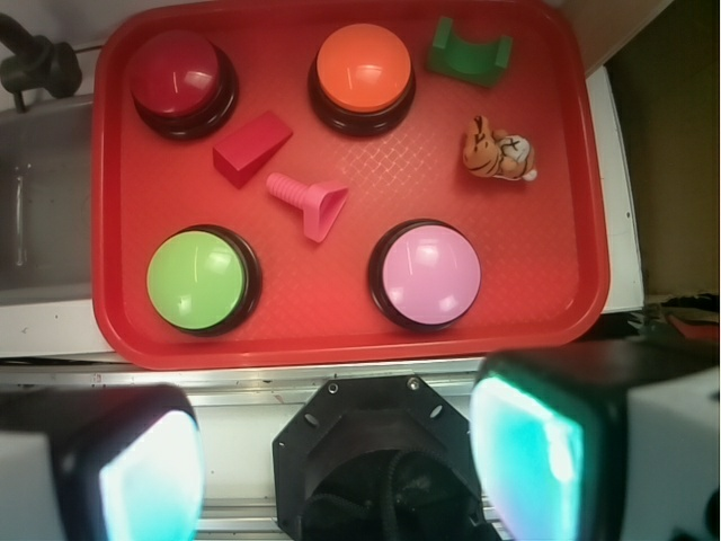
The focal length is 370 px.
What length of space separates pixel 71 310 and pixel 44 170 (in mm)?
132

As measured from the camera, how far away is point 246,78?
1.033ft

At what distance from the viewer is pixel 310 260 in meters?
0.307

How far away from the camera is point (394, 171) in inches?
12.30

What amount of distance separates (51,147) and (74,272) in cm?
12.0

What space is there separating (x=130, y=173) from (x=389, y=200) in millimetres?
223

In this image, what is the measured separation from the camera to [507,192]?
314 millimetres

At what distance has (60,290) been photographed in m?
0.314

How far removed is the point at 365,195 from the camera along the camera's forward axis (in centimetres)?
31.0

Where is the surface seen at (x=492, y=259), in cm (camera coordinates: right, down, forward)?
(12.6, -1.3, 30.9)

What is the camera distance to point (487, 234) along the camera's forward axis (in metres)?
0.310

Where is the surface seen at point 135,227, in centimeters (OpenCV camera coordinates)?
(-17.4, -4.1, 30.7)

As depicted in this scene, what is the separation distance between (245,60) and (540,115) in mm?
264

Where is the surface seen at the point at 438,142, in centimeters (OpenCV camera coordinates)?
(8.2, -11.4, 31.5)

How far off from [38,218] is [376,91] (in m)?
0.317

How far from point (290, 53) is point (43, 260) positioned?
0.287m

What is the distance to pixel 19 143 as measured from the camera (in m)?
0.320

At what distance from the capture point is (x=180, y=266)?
262mm
